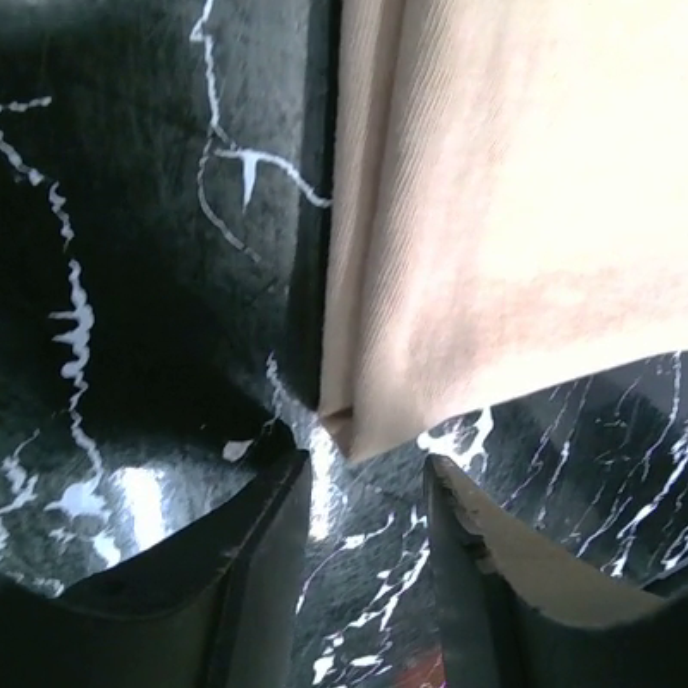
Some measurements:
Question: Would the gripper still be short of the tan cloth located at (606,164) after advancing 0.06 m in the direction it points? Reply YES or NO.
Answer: NO.

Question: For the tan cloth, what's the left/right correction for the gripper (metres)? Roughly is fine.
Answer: Right by 0.05 m.

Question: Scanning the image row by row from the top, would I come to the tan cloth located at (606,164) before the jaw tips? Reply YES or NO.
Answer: YES.

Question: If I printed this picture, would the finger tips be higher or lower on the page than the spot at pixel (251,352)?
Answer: Lower.

